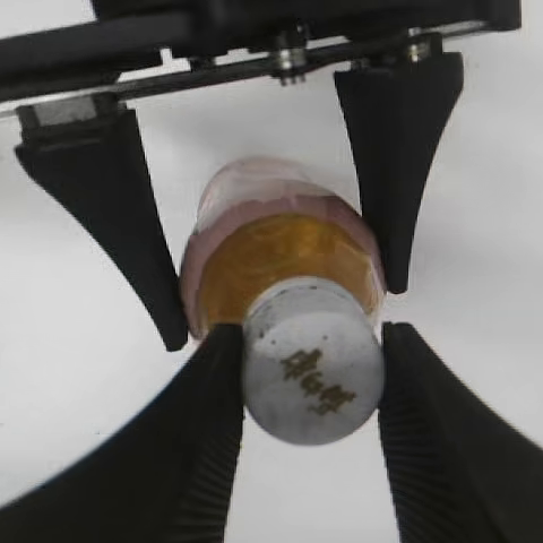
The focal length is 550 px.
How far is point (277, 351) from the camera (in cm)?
10.9
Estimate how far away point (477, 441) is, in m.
0.07
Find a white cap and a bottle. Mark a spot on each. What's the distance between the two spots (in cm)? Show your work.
White cap: pixel (312, 381), depth ≈ 11.1 cm
Bottle: pixel (283, 263), depth ≈ 13.8 cm
Gap across the image ≈ 2.4 cm
Depth gap = 13.8 - 11.1 = 2.7 cm
Total distance = sqrt(gap across the image^2 + depth gap^2) = sqrt(2.4^2 + 2.7^2) = 3.6 cm
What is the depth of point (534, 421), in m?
0.39
